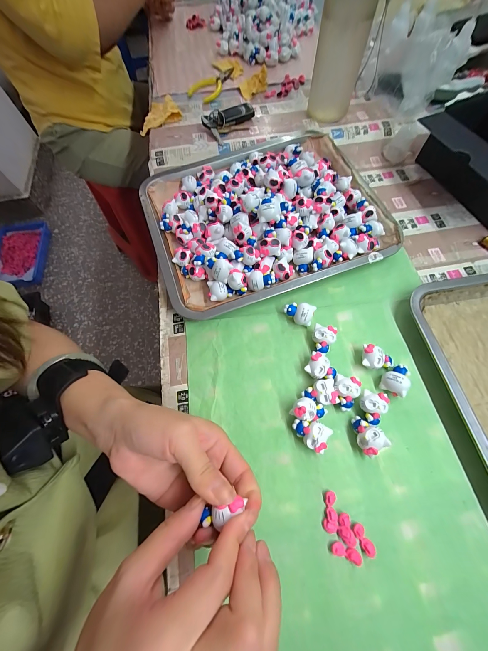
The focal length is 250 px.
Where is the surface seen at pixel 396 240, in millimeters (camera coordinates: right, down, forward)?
(196, -110, 321)

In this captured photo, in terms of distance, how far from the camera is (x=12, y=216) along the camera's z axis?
1.530 meters

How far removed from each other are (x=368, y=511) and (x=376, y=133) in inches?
21.24

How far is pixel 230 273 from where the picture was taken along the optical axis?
11.67 inches

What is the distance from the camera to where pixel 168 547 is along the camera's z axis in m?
0.147

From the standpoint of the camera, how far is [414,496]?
22.7 cm

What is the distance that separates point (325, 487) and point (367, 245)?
28.2 centimetres

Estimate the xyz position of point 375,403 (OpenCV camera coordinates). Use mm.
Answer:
(128, 76, 243)

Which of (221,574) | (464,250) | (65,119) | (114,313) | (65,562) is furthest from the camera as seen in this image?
(114,313)

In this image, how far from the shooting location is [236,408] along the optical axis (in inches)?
10.33

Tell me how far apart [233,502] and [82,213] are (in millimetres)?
1905

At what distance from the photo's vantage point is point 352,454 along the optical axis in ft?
0.796

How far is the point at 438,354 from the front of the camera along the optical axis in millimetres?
266

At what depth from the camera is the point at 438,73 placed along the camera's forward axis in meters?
0.354

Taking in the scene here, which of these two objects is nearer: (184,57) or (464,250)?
(464,250)

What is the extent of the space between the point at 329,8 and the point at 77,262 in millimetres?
1468

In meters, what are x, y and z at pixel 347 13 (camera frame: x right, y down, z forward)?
(0.137, -0.414, 0.331)

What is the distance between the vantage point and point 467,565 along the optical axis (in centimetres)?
20.9

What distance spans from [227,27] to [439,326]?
0.765 m

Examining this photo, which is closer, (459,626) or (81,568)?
(459,626)

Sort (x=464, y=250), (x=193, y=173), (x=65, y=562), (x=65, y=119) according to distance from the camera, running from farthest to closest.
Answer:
(x=65, y=119)
(x=193, y=173)
(x=464, y=250)
(x=65, y=562)

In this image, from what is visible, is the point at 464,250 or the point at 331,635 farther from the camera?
the point at 464,250

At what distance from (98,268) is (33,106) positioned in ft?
2.540
